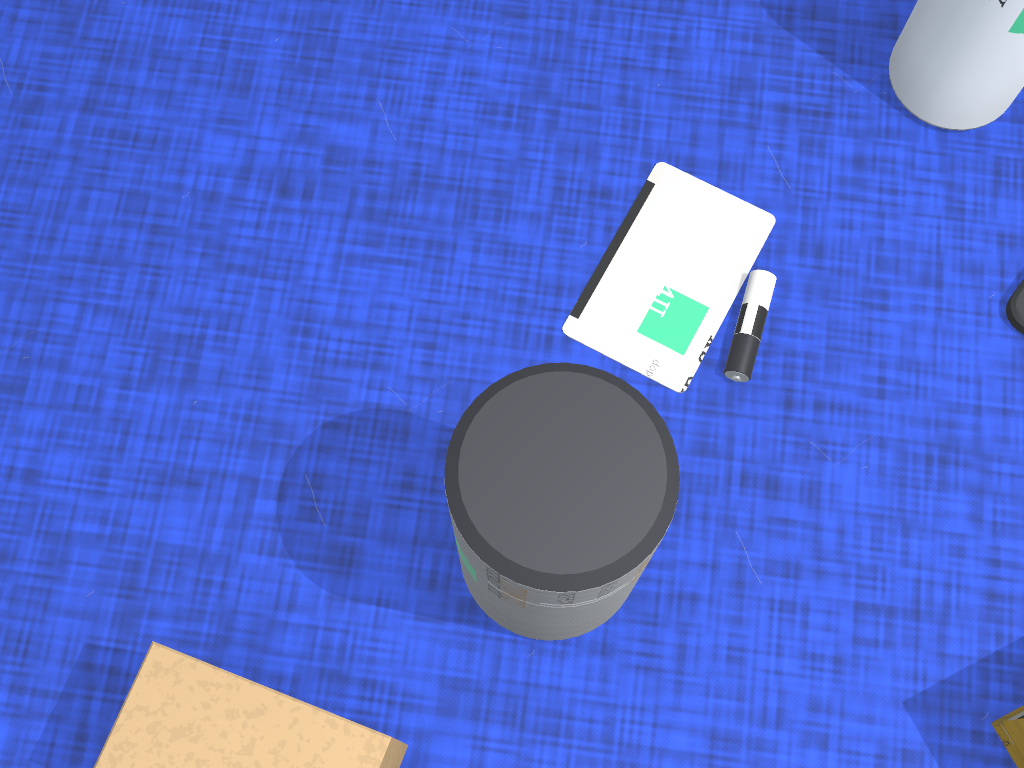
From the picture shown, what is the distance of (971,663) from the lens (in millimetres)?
450

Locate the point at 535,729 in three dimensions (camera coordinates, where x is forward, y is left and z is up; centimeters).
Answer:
(44.2, -0.8, -12.2)

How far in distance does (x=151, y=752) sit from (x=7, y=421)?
164 millimetres

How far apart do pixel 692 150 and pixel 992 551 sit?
0.643ft

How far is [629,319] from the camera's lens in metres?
0.490

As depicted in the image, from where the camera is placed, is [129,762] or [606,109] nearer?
[129,762]

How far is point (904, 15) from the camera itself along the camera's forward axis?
535mm

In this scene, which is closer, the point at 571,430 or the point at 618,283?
the point at 571,430

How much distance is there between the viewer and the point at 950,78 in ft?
1.585

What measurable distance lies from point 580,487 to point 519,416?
2.6 cm

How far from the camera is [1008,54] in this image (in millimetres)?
460

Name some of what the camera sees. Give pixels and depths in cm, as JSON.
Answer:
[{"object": "can", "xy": [558, 496], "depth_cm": 34.4}, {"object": "battery", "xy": [750, 326], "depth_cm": 47.9}]

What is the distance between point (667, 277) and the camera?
19.52 inches

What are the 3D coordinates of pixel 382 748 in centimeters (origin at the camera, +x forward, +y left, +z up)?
(37.6, 3.9, -11.0)

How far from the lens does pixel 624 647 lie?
0.451m

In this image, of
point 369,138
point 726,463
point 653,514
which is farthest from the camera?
point 369,138

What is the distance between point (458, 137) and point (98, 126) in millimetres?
149

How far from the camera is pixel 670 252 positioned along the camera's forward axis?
499 mm
